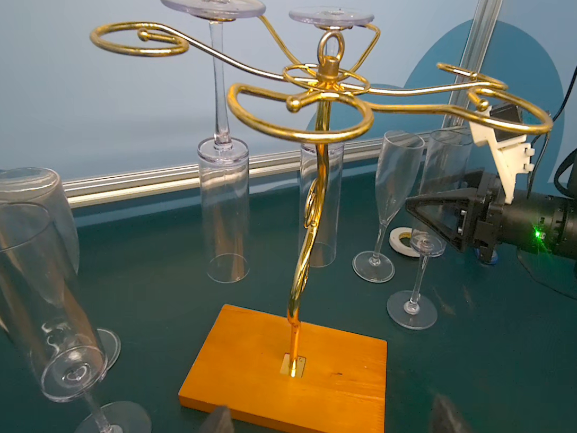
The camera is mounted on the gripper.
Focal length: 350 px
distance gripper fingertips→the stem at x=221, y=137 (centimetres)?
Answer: 26.0 centimetres.
